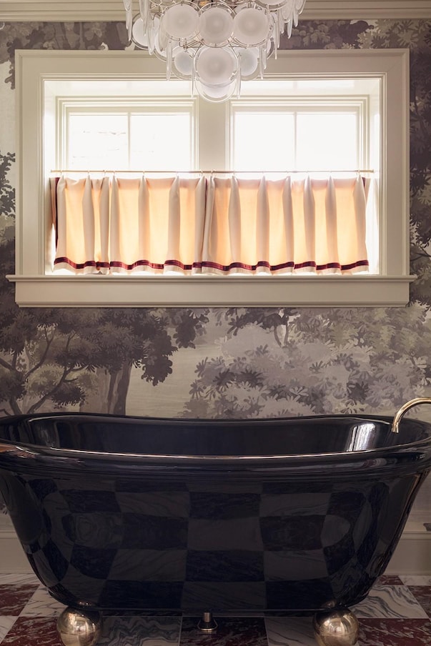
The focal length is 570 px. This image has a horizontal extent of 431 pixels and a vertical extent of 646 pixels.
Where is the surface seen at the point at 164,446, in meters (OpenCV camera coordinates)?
(-0.21, 0.50, 2.32)

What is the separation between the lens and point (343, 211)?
2.70m

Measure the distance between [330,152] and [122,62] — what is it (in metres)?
1.08

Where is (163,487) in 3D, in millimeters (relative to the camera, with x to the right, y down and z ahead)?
(-148, 468, 1624)

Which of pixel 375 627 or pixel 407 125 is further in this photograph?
pixel 407 125

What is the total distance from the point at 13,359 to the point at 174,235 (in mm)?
915

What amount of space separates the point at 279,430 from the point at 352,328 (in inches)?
23.3

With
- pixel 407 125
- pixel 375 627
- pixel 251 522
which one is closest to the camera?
pixel 251 522

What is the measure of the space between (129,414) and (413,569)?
4.61 ft

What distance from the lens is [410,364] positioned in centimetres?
256

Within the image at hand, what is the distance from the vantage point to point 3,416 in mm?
2556

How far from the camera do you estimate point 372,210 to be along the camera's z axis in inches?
106

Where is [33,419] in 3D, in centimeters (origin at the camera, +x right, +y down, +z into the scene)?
(-72, 38, 225)

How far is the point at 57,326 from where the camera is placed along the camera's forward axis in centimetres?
256

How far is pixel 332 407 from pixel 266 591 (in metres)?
1.00

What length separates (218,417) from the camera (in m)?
2.57

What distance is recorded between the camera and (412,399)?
256 cm

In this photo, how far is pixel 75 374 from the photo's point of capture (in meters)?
2.56

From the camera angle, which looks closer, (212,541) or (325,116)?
(212,541)

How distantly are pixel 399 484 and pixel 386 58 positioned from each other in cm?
187

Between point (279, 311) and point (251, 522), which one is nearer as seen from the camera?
point (251, 522)

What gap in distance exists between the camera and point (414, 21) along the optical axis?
255 centimetres

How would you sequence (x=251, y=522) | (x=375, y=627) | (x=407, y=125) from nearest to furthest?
(x=251, y=522) < (x=375, y=627) < (x=407, y=125)
